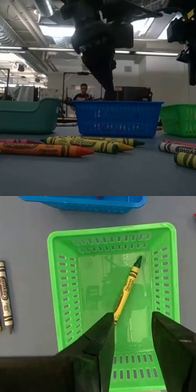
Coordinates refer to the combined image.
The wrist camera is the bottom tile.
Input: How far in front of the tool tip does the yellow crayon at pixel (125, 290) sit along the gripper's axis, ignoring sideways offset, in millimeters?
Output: That'd be 98 millimeters.
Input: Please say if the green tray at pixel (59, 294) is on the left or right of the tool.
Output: My answer: left.
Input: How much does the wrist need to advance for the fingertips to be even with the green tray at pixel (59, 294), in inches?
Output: 2.2 inches or so.
